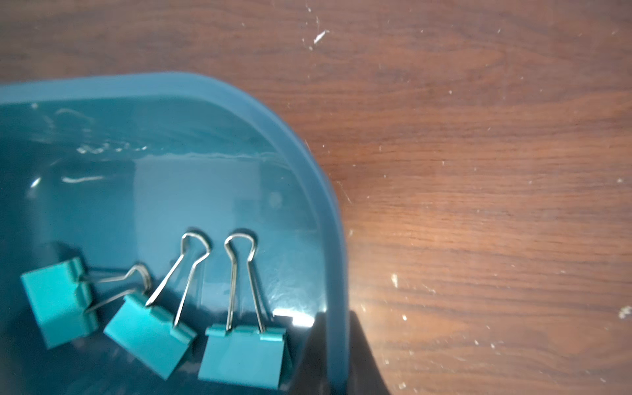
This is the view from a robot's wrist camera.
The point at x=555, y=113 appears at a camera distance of 14.5 cm.
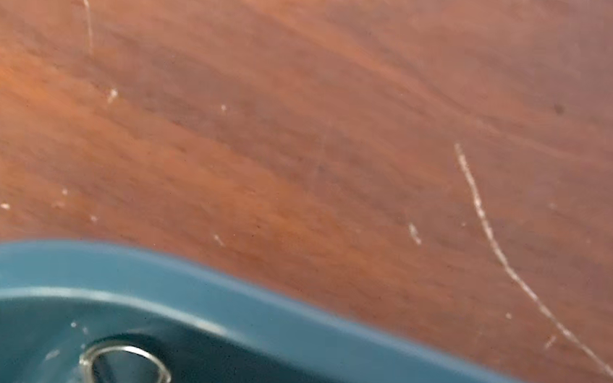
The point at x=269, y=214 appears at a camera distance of 12.0 cm.
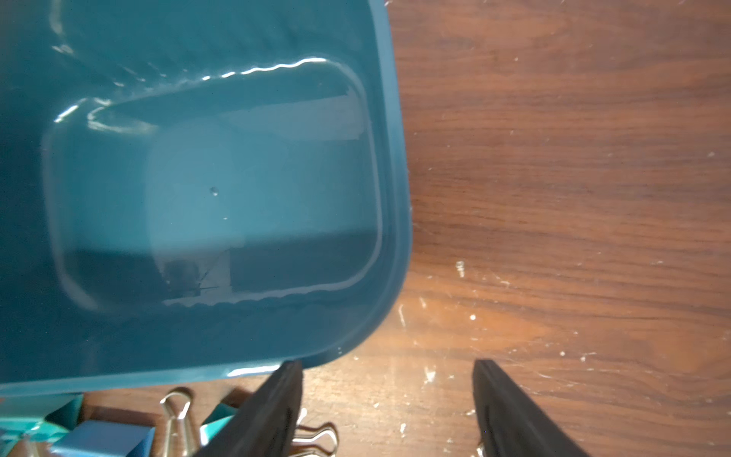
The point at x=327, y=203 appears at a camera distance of 16.5 cm.
